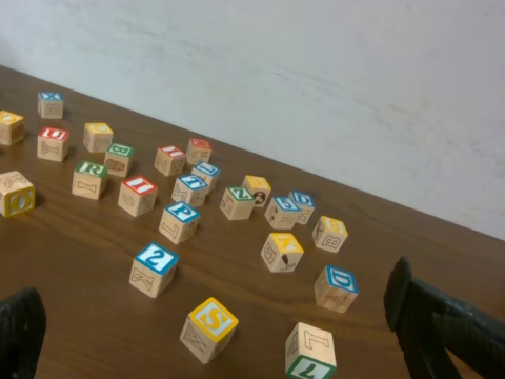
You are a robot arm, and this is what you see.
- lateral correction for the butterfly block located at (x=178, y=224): Left.
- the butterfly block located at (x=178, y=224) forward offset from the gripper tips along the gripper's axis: 23 centimeters.
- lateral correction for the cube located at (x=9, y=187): Left 19 centimeters.
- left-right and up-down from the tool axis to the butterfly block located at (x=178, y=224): Left 3 centimeters, down 11 centimeters.
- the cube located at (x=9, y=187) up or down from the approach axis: Down.
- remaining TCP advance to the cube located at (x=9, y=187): 21 centimeters.
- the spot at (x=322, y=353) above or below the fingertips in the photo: Below.
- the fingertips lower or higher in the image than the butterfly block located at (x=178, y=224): Lower.
